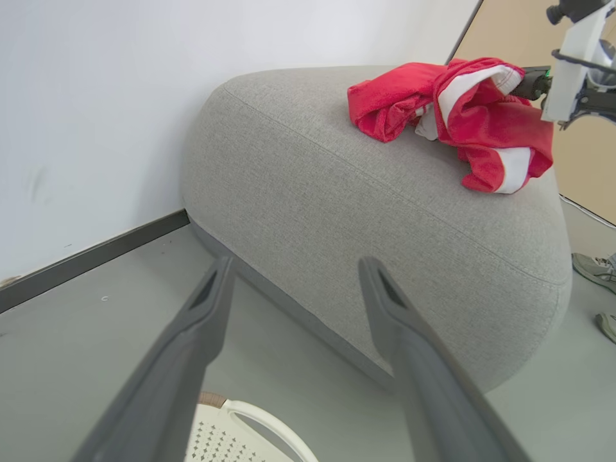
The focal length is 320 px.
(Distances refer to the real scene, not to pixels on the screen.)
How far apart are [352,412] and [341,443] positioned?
1.87 inches

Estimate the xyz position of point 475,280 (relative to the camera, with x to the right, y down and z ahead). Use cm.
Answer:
(17.1, 5.0, 32.4)

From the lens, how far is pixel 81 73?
1.055ft

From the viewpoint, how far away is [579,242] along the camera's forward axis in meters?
1.258

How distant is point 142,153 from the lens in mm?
457

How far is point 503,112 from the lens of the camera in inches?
13.34

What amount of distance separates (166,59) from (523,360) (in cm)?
56.0

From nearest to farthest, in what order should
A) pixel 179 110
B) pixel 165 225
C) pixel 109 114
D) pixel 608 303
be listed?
pixel 109 114
pixel 179 110
pixel 165 225
pixel 608 303

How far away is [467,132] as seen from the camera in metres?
0.335

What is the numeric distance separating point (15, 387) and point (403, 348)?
1.613 ft

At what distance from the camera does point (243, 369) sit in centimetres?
46.6

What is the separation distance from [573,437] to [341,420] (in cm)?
47.8

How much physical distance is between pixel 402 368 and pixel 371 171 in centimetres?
30.5

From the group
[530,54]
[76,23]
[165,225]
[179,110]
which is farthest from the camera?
[530,54]

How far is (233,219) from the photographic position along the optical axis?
454 mm

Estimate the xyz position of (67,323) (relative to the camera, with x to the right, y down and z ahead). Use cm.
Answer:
(-33.8, 13.1, 42.7)

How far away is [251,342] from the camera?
19.77 inches

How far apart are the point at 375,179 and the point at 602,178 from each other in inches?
70.93

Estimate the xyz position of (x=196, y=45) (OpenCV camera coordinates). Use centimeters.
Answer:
(-15.3, -25.3, 41.1)

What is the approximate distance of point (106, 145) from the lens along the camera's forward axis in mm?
401

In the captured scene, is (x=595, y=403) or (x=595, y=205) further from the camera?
(x=595, y=205)

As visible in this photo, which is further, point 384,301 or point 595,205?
point 595,205

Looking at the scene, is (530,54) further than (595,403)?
Yes
